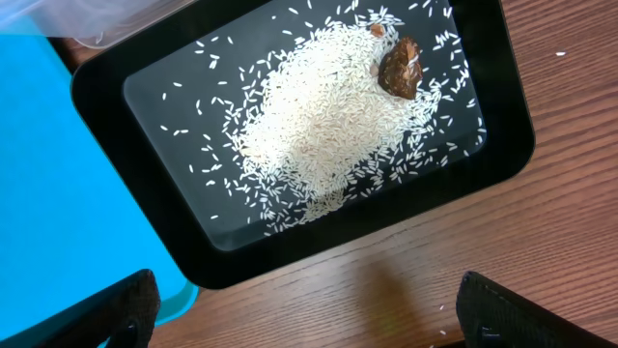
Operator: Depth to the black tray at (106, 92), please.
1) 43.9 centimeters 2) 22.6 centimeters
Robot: 2
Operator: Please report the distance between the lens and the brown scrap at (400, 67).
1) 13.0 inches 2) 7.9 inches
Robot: 2
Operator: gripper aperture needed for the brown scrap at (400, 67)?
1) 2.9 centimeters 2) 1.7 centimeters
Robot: 1
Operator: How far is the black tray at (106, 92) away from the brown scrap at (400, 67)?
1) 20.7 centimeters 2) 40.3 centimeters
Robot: 1
